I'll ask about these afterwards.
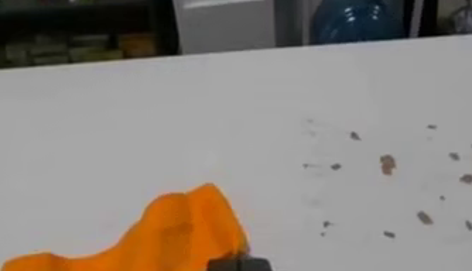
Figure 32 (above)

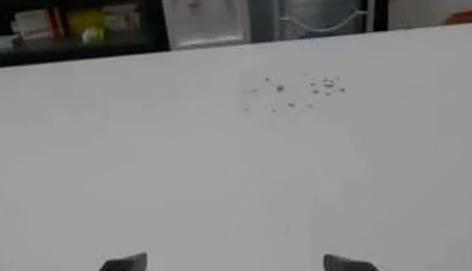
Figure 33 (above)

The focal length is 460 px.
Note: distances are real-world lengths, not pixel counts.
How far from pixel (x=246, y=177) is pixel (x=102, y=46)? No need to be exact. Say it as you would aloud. one thousand five hundred seven millimetres
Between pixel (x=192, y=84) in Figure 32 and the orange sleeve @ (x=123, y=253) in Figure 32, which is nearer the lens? the orange sleeve @ (x=123, y=253) in Figure 32
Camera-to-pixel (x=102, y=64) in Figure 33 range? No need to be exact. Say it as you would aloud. six hundred sixty-five millimetres
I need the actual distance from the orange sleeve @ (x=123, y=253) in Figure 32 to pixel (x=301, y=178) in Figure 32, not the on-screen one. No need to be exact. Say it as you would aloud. one hundred eight millimetres
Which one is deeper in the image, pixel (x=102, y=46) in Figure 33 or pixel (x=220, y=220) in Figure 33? pixel (x=102, y=46) in Figure 33
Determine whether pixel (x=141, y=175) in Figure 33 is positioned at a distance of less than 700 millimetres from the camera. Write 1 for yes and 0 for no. 1
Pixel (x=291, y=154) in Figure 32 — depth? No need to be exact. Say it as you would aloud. two hundred eighty-five millimetres
